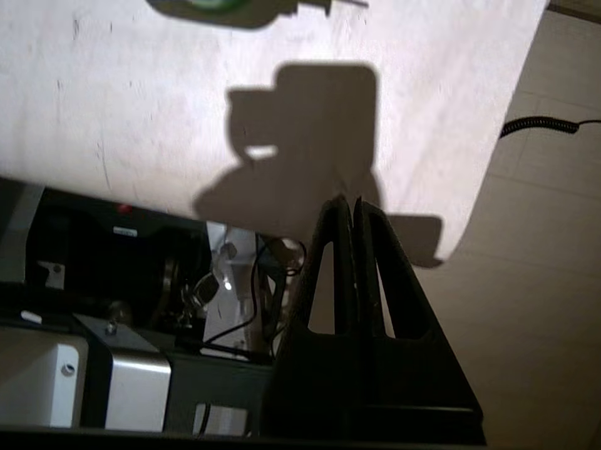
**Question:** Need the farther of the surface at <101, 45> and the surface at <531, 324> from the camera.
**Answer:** surface at <531, 324>

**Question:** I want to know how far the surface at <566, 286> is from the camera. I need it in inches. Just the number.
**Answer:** 40.5

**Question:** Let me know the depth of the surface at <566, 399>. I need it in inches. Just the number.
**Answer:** 44.1

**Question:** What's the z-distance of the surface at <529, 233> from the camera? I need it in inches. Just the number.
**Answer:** 38.9

